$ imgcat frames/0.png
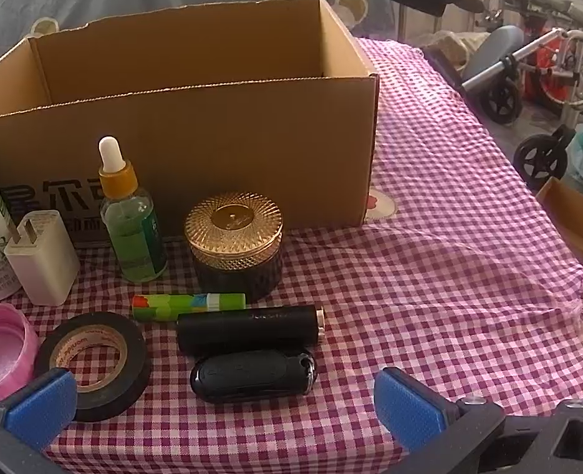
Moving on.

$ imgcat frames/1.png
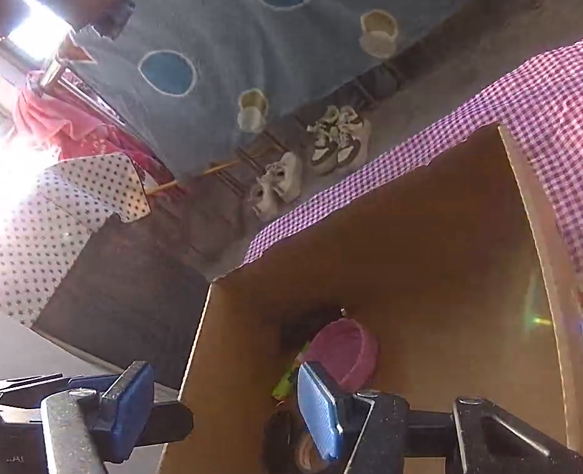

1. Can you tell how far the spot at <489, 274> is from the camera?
34.6 cm or so.
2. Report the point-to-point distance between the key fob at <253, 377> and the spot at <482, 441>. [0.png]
15.9 cm or so.
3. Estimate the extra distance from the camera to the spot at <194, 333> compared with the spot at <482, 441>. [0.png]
Around 15.9 cm, I think.
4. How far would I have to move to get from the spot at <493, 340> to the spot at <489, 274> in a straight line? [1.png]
Just about 5.8 cm.
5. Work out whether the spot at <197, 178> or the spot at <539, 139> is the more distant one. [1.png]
The more distant is the spot at <197, 178>.
